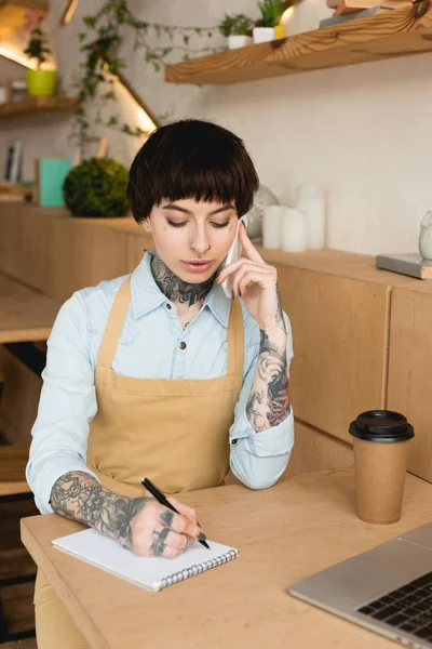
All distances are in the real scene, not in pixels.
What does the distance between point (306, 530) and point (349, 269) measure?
2.87 ft

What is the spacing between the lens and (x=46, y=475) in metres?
1.48

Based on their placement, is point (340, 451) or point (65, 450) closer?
point (65, 450)

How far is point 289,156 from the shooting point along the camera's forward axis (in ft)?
9.12

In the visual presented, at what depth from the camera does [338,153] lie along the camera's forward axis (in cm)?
252

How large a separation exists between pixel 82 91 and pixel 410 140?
2.62m

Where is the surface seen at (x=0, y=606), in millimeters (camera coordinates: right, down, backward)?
(-673, 879, -2707)

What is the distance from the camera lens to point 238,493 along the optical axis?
5.08 feet

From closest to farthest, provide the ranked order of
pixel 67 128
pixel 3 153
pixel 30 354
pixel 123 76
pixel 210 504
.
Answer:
1. pixel 210 504
2. pixel 30 354
3. pixel 123 76
4. pixel 67 128
5. pixel 3 153

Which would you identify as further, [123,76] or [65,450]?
[123,76]

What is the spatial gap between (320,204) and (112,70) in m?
1.86

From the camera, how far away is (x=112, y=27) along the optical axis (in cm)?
404

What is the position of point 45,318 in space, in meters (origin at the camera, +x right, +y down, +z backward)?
(-0.63, -0.02, -3.20)

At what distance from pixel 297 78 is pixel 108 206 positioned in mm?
1248

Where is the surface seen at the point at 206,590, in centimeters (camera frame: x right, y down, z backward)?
(-1, 35, -115)

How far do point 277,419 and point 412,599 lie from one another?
1.85 feet

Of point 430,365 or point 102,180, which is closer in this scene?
point 430,365

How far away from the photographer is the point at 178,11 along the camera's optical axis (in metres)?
3.46

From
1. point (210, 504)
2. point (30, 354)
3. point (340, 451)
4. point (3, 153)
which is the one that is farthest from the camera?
point (3, 153)

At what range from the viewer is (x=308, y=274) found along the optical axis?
6.93 feet

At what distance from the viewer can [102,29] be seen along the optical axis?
4102 mm

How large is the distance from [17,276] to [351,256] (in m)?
2.49

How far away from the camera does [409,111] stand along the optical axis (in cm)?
221
